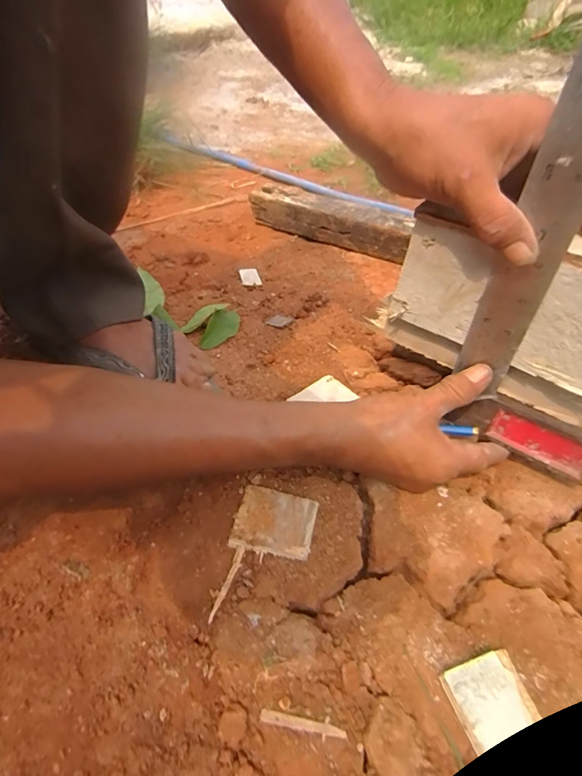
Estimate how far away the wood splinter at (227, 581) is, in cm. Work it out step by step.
Endpoints: (242, 546), (210, 624)
Real span ≈ 5.7 cm
Apparent span = √((242 - 210)² + (624 - 546)²) = 84 px
Focal length ≈ 410 px
Distance from the camera = focal length · real span / apparent span = 410 · 5.7 / 84 = 27.8 cm
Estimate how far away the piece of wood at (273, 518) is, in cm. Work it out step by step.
Endpoints: (235, 515), (313, 531)
Real span ≈ 6.0 cm
Apparent span = √((313 - 235)² + (531 - 515)²) = 80 px
Distance from the camera = focal length · real span / apparent span = 410 · 6.0 / 80 = 30.8 cm
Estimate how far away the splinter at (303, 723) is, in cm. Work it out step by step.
Endpoints: (259, 715), (346, 735)
Real span ≈ 4.8 cm
Apparent span = √((346 - 259)² + (735 - 715)²) = 89 px
Distance from the camera = focal length · real span / apparent span = 410 · 4.8 / 89 = 22.1 cm
